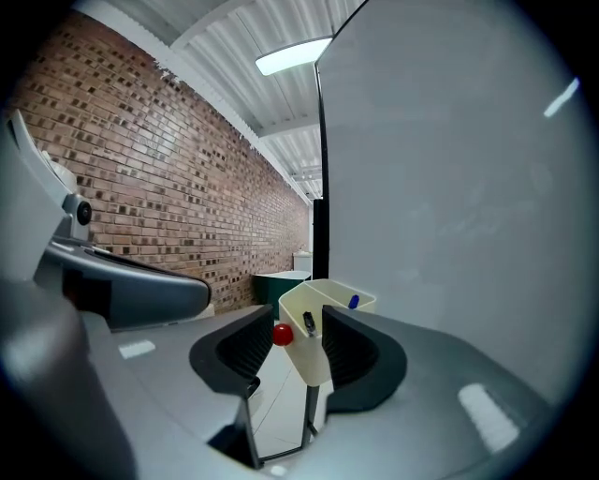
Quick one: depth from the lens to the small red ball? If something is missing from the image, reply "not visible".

0.5 feet

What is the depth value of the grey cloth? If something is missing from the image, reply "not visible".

not visible

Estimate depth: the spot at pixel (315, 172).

11.2 feet

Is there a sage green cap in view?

no

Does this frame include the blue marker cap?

yes

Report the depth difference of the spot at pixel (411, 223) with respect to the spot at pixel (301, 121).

-5.6 feet

